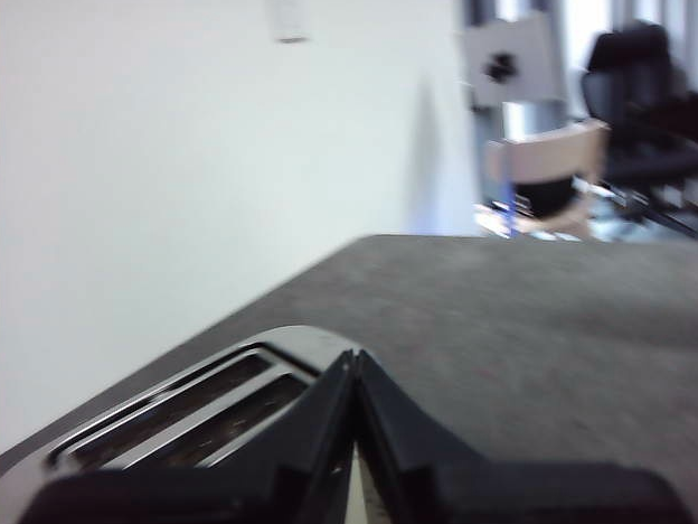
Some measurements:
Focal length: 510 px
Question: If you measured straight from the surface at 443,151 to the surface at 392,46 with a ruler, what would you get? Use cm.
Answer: 32.0 centimeters

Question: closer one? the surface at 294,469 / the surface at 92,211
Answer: the surface at 294,469

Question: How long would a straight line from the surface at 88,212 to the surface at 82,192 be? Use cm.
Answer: 3.0 centimeters

